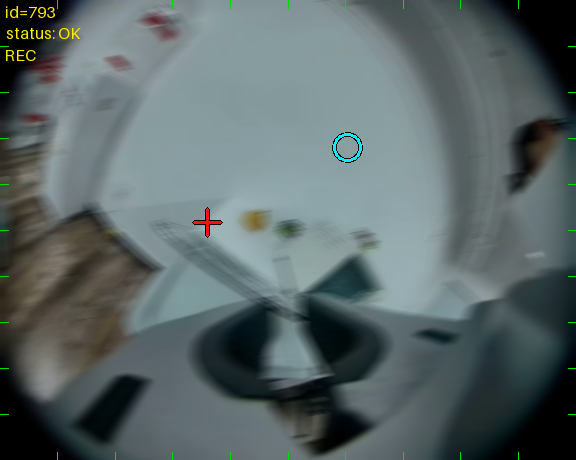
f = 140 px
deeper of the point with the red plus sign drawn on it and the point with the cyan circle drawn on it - The point with the cyan circle drawn on it
